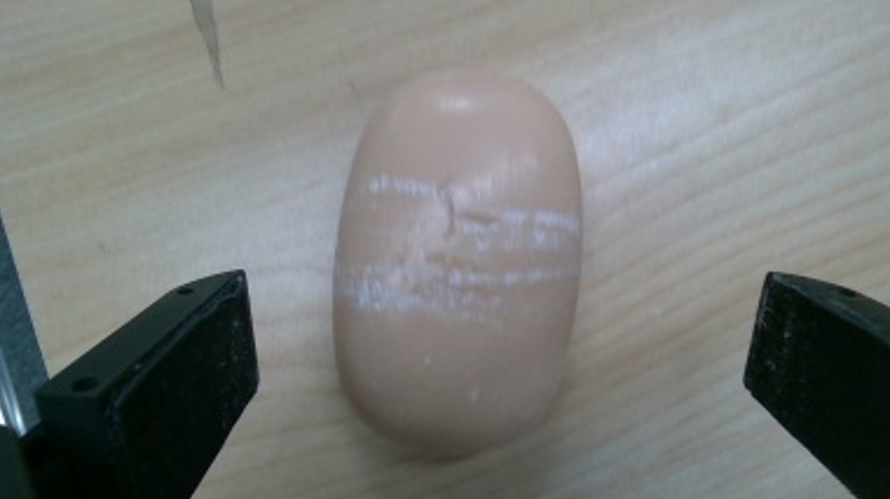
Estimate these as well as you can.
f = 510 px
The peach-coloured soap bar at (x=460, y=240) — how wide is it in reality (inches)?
2.1 in
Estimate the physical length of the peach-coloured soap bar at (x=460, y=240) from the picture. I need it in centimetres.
Best guess, 9.2 cm.
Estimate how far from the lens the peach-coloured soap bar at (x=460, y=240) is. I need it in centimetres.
About 11.1 cm.
